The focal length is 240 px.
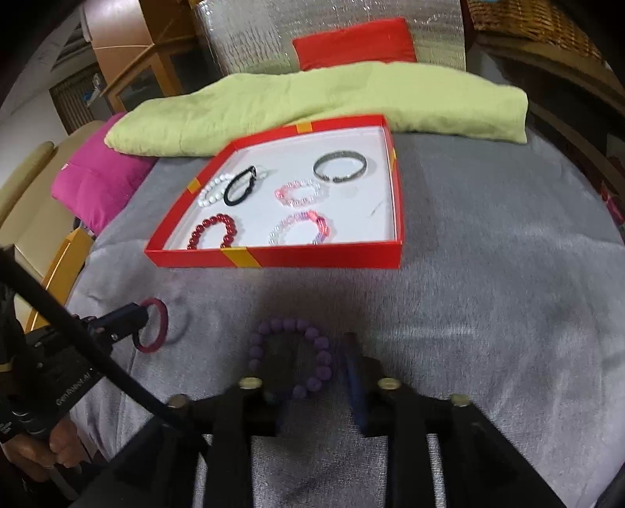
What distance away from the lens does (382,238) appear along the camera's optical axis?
7.40 inches

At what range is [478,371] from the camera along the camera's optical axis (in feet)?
0.377

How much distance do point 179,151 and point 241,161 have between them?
0.163 m

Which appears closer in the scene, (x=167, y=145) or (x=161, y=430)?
(x=161, y=430)

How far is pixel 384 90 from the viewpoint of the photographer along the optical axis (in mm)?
286

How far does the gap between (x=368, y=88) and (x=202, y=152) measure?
1.050 ft

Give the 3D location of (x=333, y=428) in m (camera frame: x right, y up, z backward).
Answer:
(0.010, -0.089, -0.119)

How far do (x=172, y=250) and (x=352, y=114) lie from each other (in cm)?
31.0

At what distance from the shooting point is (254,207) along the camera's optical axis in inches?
9.76

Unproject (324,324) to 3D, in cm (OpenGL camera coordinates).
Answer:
(0.5, -3.3, -15.8)

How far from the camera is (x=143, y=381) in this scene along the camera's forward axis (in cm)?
16.0

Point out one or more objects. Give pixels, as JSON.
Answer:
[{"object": "purple beaded bracelet", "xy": [293, 356]}]

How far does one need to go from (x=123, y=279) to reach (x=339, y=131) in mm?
383

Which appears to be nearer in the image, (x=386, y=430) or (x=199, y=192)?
(x=386, y=430)

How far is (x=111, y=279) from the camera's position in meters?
0.261

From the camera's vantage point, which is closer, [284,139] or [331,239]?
[331,239]

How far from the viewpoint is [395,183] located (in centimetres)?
19.7

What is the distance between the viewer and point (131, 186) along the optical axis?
42.4 cm
